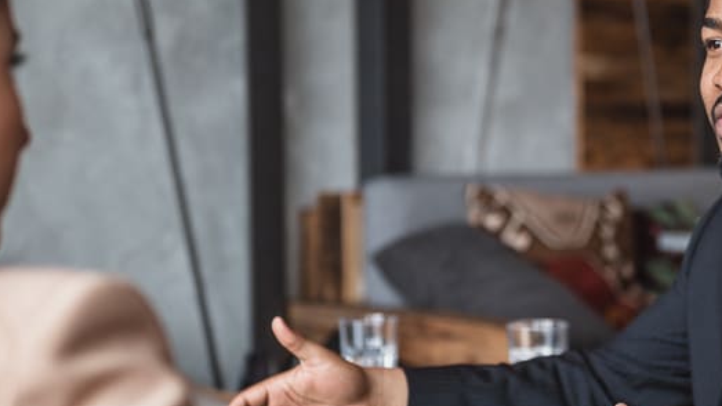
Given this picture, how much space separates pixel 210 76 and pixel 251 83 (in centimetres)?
12

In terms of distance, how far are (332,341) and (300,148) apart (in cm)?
219

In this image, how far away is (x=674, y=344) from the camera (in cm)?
183

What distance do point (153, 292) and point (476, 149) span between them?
1343 millimetres

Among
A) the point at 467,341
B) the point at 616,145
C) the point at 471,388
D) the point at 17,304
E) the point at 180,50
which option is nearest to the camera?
the point at 17,304

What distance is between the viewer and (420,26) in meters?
4.63

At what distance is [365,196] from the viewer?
13.8ft

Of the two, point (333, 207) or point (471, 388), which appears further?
point (333, 207)

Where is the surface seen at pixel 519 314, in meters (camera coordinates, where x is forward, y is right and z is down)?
(3.65, 0.43, 0.30)

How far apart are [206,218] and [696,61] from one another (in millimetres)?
2290

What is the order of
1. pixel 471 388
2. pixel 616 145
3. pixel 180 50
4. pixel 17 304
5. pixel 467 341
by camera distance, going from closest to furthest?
pixel 17 304, pixel 471 388, pixel 467 341, pixel 180 50, pixel 616 145

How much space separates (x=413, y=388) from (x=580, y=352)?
0.29m

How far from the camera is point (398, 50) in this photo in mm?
4472

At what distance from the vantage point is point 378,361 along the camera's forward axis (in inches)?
74.7

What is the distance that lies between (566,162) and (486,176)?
0.60m

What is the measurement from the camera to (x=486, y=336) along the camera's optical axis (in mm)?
3368

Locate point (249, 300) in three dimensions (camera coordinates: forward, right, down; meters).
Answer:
(4.26, -0.34, 0.30)

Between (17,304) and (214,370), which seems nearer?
(17,304)

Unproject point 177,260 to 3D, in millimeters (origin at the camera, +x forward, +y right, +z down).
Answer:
(4124, -539, 171)

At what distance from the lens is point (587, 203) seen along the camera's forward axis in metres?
4.45

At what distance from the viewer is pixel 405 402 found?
1675 millimetres

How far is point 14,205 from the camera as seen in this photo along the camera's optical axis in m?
3.78

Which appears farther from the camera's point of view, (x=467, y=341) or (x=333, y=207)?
(x=333, y=207)
